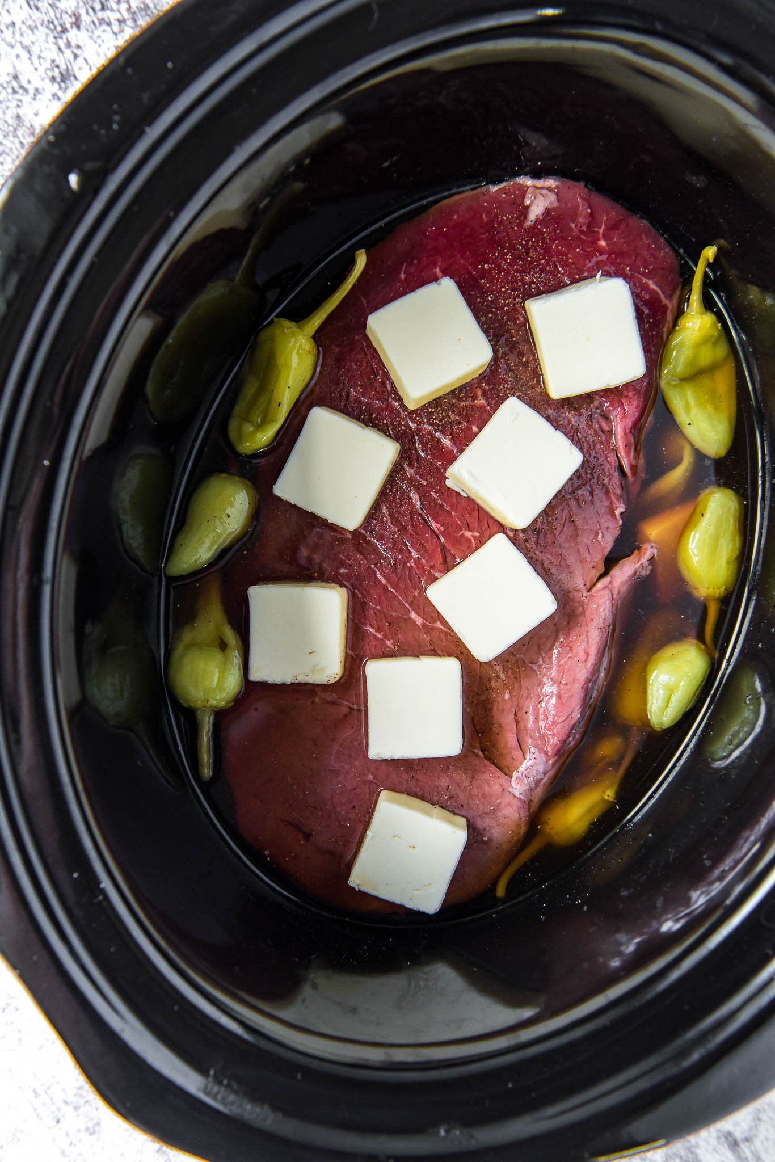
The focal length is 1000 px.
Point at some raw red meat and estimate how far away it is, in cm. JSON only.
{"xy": [436, 534], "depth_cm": 29.3}
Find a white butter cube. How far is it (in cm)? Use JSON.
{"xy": [515, 465], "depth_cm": 28.7}
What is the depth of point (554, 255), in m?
0.296
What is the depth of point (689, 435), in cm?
31.6
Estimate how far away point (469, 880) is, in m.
0.305
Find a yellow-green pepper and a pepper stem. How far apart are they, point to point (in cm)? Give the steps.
Yellow-green pepper: pixel (699, 372), depth ≈ 31.1 cm
Pepper stem: pixel (333, 298), depth ≈ 29.5 cm
Difference in the image plane ≈ 11.4 cm
Depth difference = 31.1 - 29.5 = 1.6 cm
Distance = sqrt(difference in the image plane^2 + depth difference^2) = sqrt(11.4^2 + 1.6^2) = 11.5 cm
